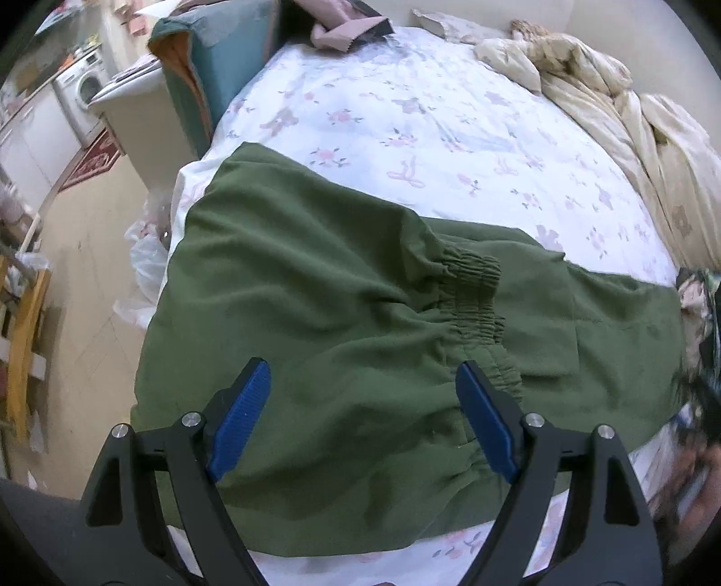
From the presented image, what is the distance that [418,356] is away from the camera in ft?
0.579

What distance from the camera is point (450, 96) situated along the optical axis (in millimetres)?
456

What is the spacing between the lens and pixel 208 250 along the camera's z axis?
16.5 centimetres

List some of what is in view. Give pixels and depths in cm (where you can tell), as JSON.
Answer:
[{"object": "floral bed sheet", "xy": [428, 117], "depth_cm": 39.6}, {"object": "white cabinet", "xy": [131, 113]}, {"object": "teal cushion", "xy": [212, 59]}, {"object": "cream duvet", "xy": [631, 117]}, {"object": "green pants", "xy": [343, 316], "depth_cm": 18.4}, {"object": "gathered elastic waistband", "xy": [473, 293], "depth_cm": 19.3}]

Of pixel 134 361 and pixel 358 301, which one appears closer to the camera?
pixel 358 301

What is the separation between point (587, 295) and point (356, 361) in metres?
0.300

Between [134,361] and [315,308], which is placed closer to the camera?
[315,308]

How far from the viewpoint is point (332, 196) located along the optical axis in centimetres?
19.9

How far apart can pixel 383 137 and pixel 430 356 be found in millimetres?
319

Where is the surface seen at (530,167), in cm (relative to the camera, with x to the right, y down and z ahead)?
(27.9, -20.2, 36.4)

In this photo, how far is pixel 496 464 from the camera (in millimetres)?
65

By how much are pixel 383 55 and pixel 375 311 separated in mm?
766

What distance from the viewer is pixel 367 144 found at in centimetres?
34.6

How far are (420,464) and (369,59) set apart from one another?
80.0 centimetres

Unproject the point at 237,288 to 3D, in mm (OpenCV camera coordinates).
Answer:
(-77, -1, 162)

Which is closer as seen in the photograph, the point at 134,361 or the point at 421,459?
the point at 421,459

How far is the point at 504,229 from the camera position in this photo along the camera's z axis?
27.5cm

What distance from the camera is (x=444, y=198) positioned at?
311mm
